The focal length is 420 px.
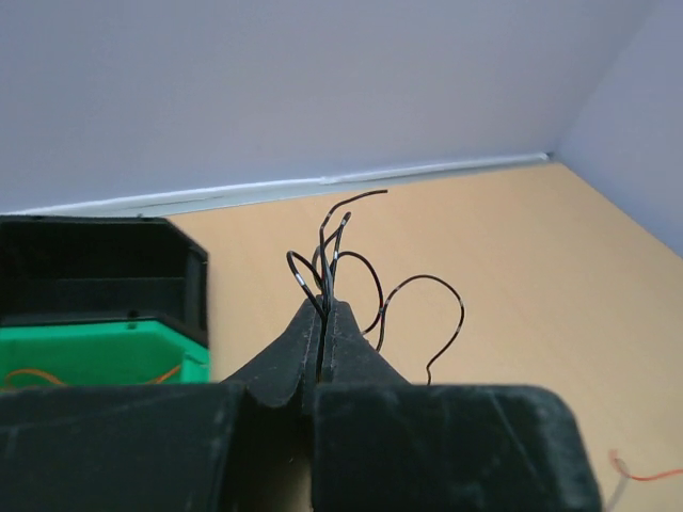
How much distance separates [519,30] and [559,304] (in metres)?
0.401

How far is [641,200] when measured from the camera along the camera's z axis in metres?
0.766

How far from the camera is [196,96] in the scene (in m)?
0.468

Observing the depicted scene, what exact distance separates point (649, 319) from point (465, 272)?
0.272 meters

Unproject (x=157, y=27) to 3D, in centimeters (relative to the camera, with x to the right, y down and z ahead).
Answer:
(-18.1, -22.8, 40.0)

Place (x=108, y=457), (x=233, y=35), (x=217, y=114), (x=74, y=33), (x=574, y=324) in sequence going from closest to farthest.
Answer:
1. (x=108, y=457)
2. (x=74, y=33)
3. (x=233, y=35)
4. (x=217, y=114)
5. (x=574, y=324)

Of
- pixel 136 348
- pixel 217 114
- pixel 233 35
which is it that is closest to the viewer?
pixel 136 348

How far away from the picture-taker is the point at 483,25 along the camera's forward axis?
572 mm

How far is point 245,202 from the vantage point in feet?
1.864

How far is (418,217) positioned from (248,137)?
268 millimetres

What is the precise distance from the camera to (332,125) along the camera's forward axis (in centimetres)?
58.3

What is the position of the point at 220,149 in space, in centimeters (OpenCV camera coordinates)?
(-15.9, -14.3, 53.2)

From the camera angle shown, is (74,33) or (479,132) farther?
(479,132)

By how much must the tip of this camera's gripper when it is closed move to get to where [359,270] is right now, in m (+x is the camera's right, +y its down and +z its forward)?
(0.024, -0.006, 0.370)

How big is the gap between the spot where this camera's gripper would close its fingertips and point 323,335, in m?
0.042

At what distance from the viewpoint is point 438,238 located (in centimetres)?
59.9

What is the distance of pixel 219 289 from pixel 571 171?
0.750 m

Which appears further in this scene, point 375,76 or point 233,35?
point 375,76

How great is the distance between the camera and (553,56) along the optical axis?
0.678 metres

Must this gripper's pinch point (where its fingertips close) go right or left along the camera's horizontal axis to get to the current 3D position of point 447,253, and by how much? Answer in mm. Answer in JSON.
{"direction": "right", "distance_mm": 149}

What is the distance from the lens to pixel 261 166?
0.582m

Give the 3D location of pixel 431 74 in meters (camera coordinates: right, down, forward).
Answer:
(0.125, -0.269, 0.594)

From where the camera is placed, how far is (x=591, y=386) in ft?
1.551

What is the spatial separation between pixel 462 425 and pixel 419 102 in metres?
0.652

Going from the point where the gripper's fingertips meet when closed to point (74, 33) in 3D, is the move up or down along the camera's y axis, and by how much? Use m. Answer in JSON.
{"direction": "up", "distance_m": 0.224}

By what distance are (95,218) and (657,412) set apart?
2.059 ft

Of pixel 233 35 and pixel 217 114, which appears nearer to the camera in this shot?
pixel 233 35
